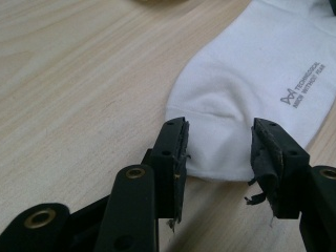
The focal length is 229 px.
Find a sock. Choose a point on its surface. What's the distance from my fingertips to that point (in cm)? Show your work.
Where the fingertips would meet: at (220, 141), depth ~ 11.4 cm
Sock: at (262, 79), depth ~ 12.8 cm
Ahead = object depth - fingertip depth = 12.8 - 11.4 = 1.4 cm
Right of the fingertips ~ 2.5 cm
Down from the fingertips ~ -3.4 cm
Straight-line distance = sqrt(ahead**2 + right**2 + down**2) = sqrt(1.4**2 + 2.5**2 + (-3.4)**2) = 4.4 cm
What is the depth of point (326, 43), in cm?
15.6
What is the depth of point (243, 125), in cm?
10.6
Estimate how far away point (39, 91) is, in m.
0.121
